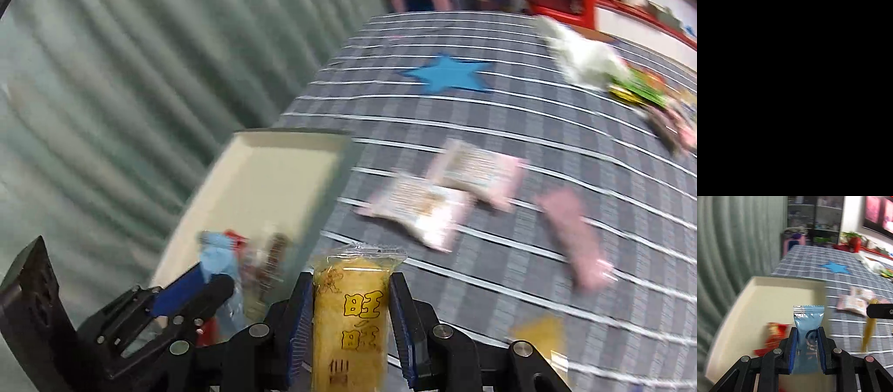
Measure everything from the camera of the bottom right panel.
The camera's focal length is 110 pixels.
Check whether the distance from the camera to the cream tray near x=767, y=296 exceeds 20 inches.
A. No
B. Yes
A
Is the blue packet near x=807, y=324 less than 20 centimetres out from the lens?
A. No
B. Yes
B
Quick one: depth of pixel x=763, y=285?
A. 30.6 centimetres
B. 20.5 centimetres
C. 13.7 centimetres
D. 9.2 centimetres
A
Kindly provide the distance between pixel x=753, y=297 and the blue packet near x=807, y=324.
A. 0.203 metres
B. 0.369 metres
A
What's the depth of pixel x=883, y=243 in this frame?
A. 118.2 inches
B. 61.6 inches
B
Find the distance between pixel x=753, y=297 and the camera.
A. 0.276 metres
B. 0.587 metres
A
